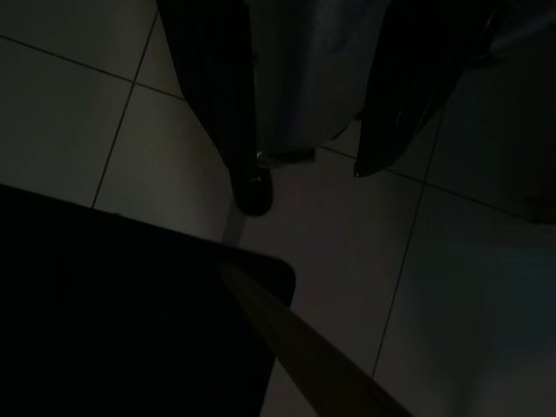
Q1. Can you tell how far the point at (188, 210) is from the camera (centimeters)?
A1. about 62.4 cm

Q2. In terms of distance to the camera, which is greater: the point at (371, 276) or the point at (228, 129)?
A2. the point at (371, 276)

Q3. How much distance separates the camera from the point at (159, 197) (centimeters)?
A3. about 61.7 cm

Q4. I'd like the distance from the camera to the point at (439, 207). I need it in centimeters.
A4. about 69.4 cm

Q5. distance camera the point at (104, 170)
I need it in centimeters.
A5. about 60.5 cm

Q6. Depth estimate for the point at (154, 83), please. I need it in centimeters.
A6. about 61.1 cm

